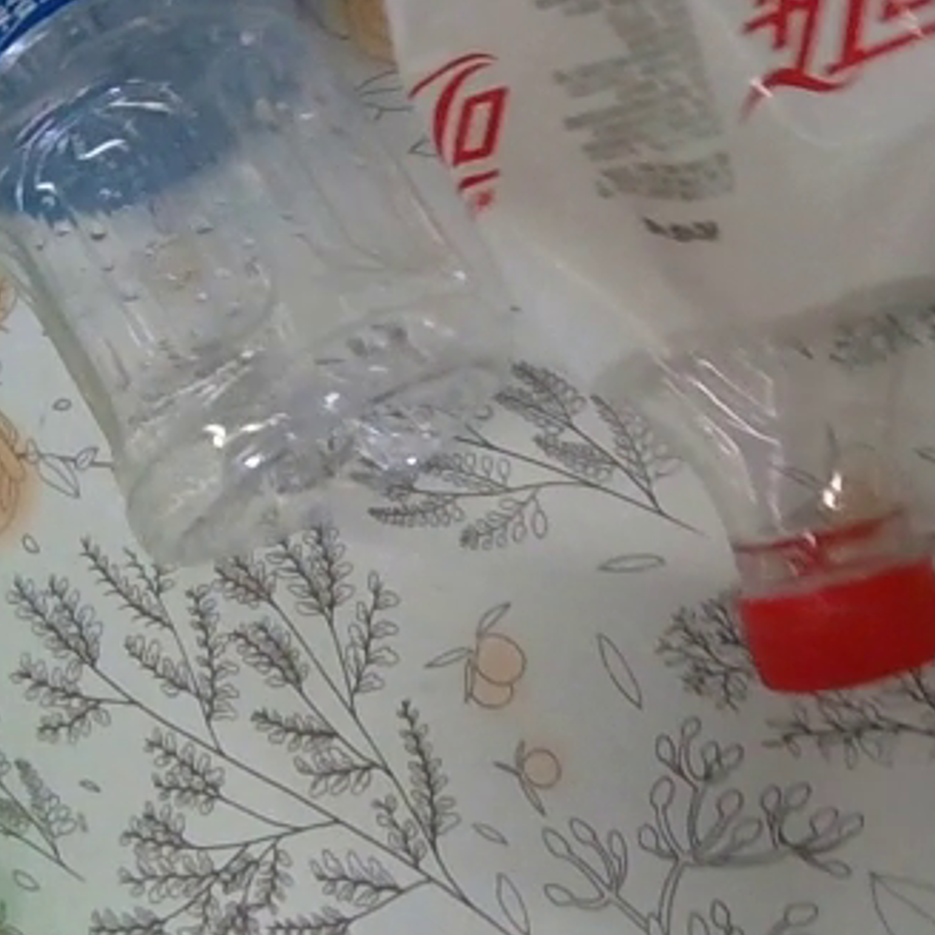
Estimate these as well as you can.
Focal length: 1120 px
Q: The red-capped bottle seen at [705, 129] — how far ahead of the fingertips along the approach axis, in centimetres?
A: Around 10.0 cm to go.
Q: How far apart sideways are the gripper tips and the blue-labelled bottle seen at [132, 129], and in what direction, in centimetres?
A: From here, 5.3 cm to the left.
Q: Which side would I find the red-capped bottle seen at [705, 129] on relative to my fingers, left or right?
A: For the red-capped bottle seen at [705, 129], it's right.
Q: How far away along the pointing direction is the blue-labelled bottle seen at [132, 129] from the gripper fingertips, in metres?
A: 0.100 m ahead.
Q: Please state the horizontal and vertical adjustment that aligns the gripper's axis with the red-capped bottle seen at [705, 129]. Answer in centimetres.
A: It's 3.3 cm to the right and 4.3 cm up.
